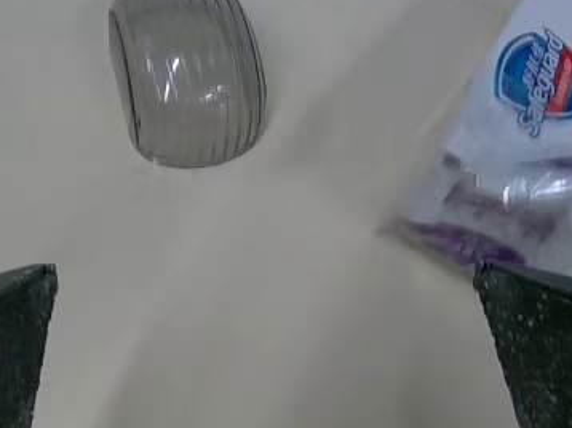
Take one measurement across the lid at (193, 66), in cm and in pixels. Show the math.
Real size ≈ 4.7 cm
Edge pixels: (116, 84), (260, 51)
Size in pixels = √((260 - 116)² + (84 - 51)²) = 148 px
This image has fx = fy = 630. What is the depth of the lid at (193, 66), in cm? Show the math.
Depth = focal length × real size / size in pixels = 630 × 4.7 / 148 = 20.0 cm
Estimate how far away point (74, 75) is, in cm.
21.9
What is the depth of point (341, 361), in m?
0.173
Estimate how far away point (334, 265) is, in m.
0.188
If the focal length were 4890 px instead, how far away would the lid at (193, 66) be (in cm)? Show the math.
Depth = focal length × real size / size in pixels = 4890 × 4.7 / 148 = 155.3 cm
